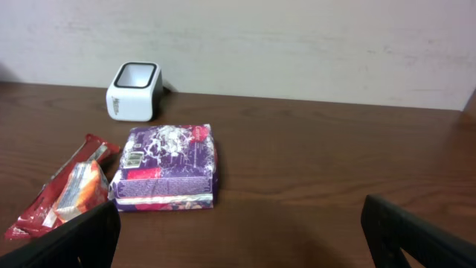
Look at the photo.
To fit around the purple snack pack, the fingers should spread 11.1 cm.
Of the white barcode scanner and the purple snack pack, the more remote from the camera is the white barcode scanner.
